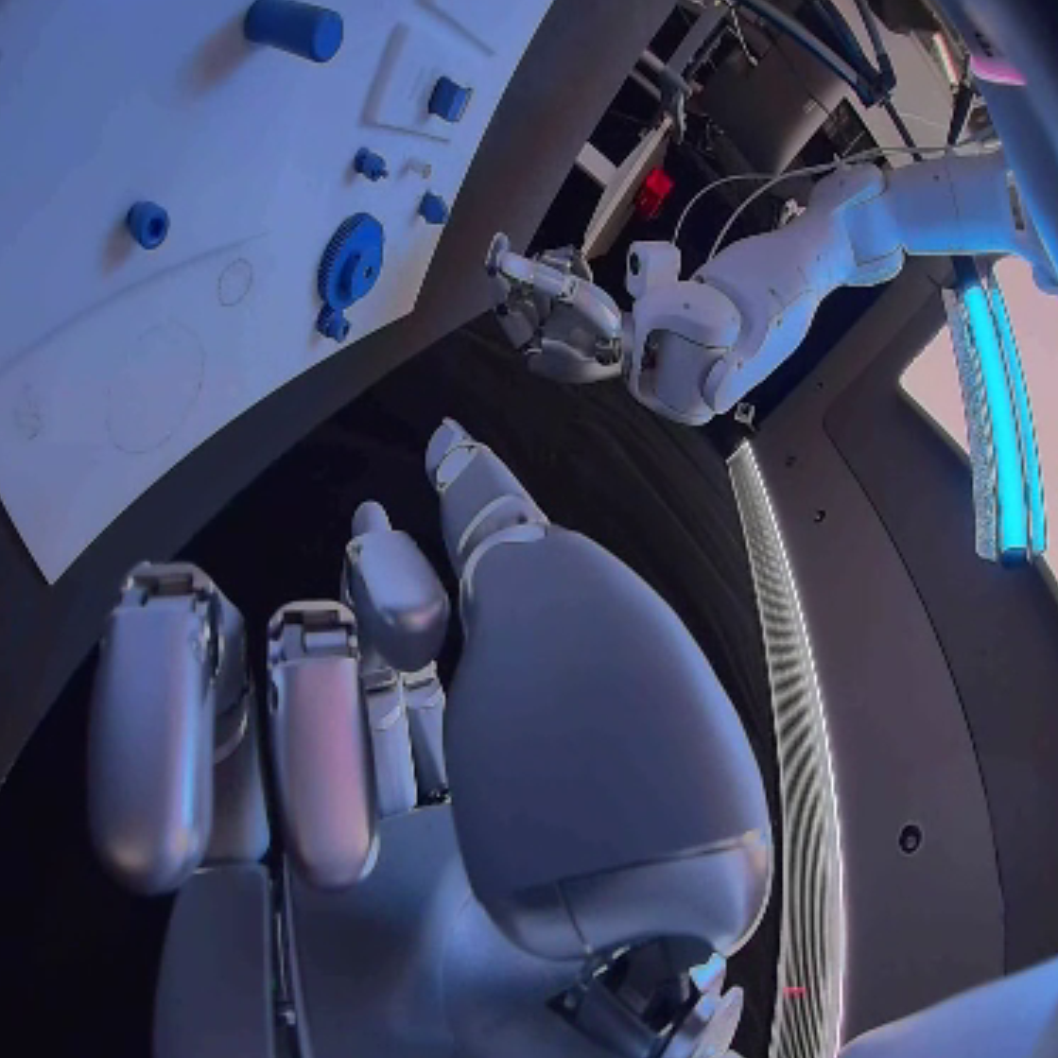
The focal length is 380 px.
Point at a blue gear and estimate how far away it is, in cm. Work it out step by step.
Pixel: (353, 259)
Opposite edges: (317, 331), (373, 219)
Size in the image = sqrt((373 - 317)^2 + (331 - 219)^2) = 125 px
Actual size: about 7.7 cm
Depth = focal length * actual size / size in the image = 380 * 7.7 / 125 = 23.4 cm
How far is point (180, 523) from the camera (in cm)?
23.8
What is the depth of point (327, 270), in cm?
21.2
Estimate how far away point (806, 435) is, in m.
1.987
